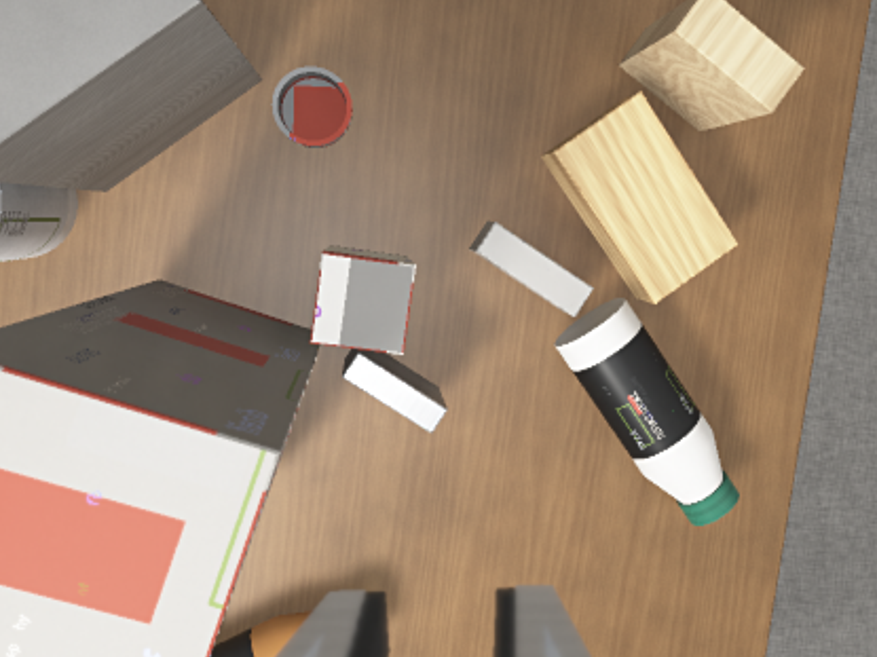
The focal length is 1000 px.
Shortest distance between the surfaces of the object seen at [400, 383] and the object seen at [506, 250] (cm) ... 6.8
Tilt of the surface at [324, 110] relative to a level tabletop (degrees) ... 0
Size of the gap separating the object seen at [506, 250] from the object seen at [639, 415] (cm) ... 0.9
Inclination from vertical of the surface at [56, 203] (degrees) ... 0
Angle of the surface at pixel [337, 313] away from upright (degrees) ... 90
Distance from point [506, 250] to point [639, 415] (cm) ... 10.4
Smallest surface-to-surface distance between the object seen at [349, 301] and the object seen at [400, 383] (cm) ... 0.6
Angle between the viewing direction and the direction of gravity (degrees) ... 7
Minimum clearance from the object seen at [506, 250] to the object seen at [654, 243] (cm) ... 2.0
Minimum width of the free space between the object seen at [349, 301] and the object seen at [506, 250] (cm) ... 3.1
